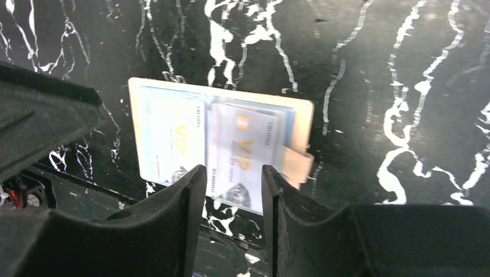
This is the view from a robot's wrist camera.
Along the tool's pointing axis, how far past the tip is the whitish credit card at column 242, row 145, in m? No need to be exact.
0.04 meters
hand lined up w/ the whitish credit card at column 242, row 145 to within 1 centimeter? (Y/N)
N
